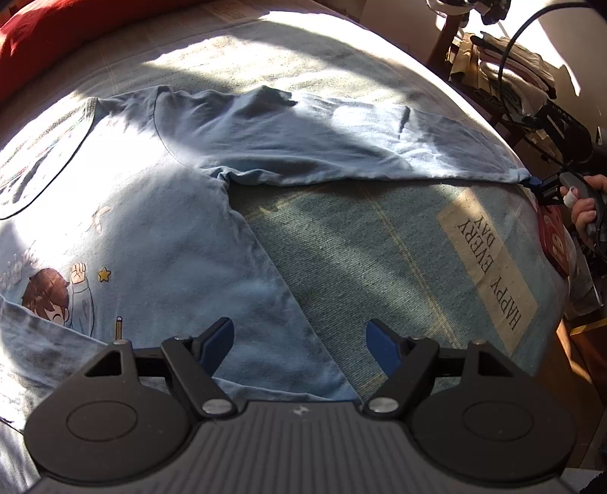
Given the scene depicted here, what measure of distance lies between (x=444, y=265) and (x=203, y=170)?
216 mm

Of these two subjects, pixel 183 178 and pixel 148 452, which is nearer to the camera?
pixel 148 452

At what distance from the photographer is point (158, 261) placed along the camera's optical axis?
7.05 inches

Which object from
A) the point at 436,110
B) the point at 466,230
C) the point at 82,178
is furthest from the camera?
the point at 436,110

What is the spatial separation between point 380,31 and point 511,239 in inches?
60.41

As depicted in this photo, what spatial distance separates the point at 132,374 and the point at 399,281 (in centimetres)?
19.2

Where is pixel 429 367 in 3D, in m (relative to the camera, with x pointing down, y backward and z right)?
(0.034, -0.076, 0.040)

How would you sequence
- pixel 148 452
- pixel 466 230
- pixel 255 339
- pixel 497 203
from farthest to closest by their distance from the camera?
1. pixel 497 203
2. pixel 466 230
3. pixel 255 339
4. pixel 148 452

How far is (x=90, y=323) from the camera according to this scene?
15.5 cm

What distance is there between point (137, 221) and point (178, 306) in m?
0.075

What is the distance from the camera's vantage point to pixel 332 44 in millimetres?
341

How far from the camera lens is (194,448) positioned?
1.81 inches

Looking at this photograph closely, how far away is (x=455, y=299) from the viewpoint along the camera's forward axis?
0.705 ft

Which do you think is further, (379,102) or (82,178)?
(379,102)

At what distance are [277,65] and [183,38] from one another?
0.585 feet

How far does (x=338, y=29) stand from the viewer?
1.226ft

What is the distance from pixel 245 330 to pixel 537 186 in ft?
1.369

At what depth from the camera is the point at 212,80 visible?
0.894 ft

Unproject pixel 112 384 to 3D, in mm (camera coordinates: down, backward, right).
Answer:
(35, -60, -52)

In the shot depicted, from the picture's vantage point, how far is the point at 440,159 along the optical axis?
10.76 inches

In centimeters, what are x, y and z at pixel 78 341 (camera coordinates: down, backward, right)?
(5.9, -14.6, -15.5)

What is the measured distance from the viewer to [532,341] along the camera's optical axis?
21.7cm

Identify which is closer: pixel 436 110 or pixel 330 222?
pixel 330 222
